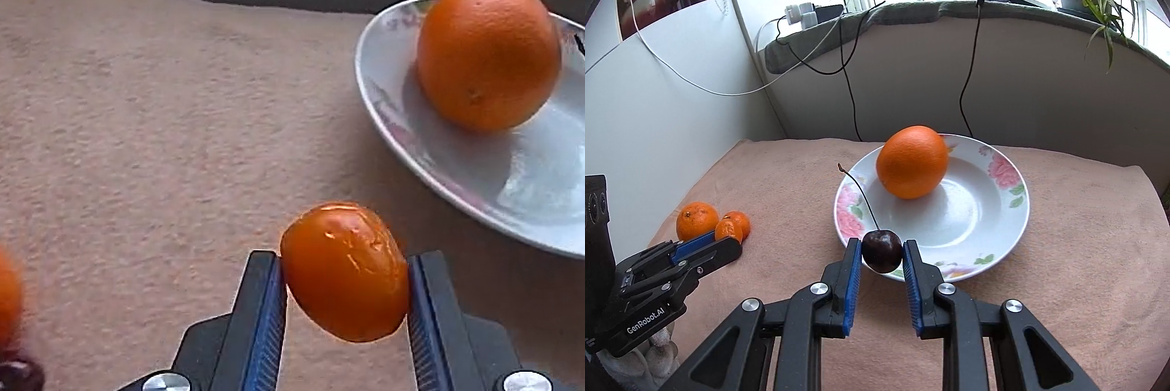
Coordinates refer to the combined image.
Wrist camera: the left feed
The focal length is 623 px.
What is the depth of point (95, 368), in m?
0.163
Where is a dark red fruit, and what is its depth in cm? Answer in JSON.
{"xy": [9, 385], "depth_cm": 13.6}
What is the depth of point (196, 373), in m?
0.082
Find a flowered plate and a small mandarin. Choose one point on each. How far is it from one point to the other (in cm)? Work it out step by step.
Flowered plate: at (572, 187), depth ~ 26.7 cm
Small mandarin: at (350, 248), depth ~ 11.0 cm
Gap across the image ~ 10.2 cm
Depth gap = 26.7 - 11.0 = 15.7 cm
Straight-line distance = sqrt(gap across the image**2 + depth gap**2) = sqrt(10.2**2 + 15.7**2) = 18.7 cm
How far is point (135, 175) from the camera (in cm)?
22.3
